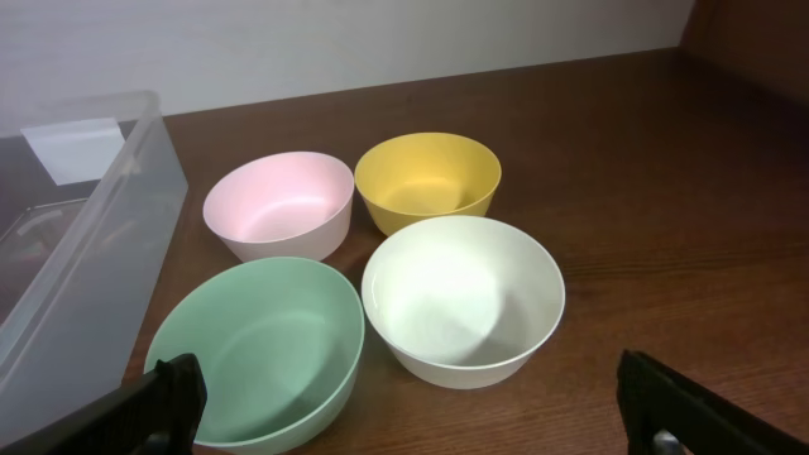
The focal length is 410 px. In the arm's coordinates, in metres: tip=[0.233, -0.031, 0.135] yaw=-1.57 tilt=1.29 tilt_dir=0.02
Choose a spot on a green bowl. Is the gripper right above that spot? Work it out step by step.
Green bowl: pixel (268, 322)
Where the gripper would land: below the picture
Gap right in the picture ≈ -0.102 m
Gap up in the picture ≈ 0.121 m
Picture right, in the arm's axes = (cos(yaw), sin(yaw)) = (cos(-1.57), sin(-1.57)) = (0.001, -1.000)
Picture up, in the arm's axes = (-sin(yaw), cos(yaw)) = (1.000, 0.001)
Move = gap right · picture right + gap up · picture up = -0.102 · (0.001, -1.000) + 0.121 · (1.000, 0.001) = (0.121, 0.102) m
Target = tip + move = (0.233, -0.031) + (0.121, 0.102) = (0.354, 0.071) m
Length of the move = √(0.121² + 0.102²) = 0.158 m
Lined up (within 0.02 m)? 0.158 ≥ 0.02, so no
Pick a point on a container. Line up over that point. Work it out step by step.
Container: pixel (464, 285)
Where the gripper would land: below the picture
Gap right in the picture ≈ 0.036 m
Gap up in the picture ≈ 0.150 m
Picture right, in the arm's axes = (cos(yaw), sin(yaw)) = (cos(-1.57), sin(-1.57)) = (0.001, -1.000)
Picture up, in the arm's axes = (-sin(yaw), cos(yaw)) = (1.000, 0.001)
Move = gap right · picture right + gap up · picture up = 0.036 · (0.001, -1.000) + 0.150 · (1.000, 0.001) = (0.150, -0.036) m
Target = tip + move = (0.233, -0.031) + (0.150, -0.036) = (0.383, -0.067) m
Length of the move = √(0.150² + (-0.036)²) = 0.154 m
Lined up already (within 0.02 m)? 0.154 ≥ 0.02, so no
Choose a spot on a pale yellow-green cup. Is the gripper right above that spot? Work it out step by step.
Pale yellow-green cup: pixel (427, 175)
Where the gripper would land: below the picture
Gap right in the picture ≈ 0.015 m
Gap up in the picture ≈ 0.284 m
Picture right, in the arm's axes = (cos(yaw), sin(yaw)) = (cos(-1.57), sin(-1.57)) = (0.001, -1.000)
Picture up, in the arm's axes = (-sin(yaw), cos(yaw)) = (1.000, 0.001)
Move = gap right · picture right + gap up · picture up = 0.015 · (0.001, -1.000) + 0.284 · (1.000, 0.001) = (0.284, -0.015) m
Target = tip + move = (0.233, -0.031) + (0.284, -0.015) = (0.517, -0.046) m
Length of the move = √(0.284² + (-0.015)²) = 0.284 m
Lined up (within 0.02 m)? 0.284 ≥ 0.02, so no
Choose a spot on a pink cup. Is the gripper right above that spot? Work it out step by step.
Pink cup: pixel (276, 210)
Where the gripper would land: below the picture
Gap right in the picture ≈ -0.127 m
Gap up in the picture ≈ 0.247 m
Picture right, in the arm's axes = (cos(yaw), sin(yaw)) = (cos(-1.57), sin(-1.57)) = (0.001, -1.000)
Picture up, in the arm's axes = (-sin(yaw), cos(yaw)) = (1.000, 0.001)
Move = gap right · picture right + gap up · picture up = -0.127 · (0.001, -1.000) + 0.247 · (1.000, 0.001) = (0.247, 0.127) m
Target = tip + move = (0.233, -0.031) + (0.247, 0.127) = (0.480, 0.096) m
Length of the move = √(0.247² + 0.127²) = 0.278 m
Lined up (within 0.02 m)? 0.278 ≥ 0.02, so no
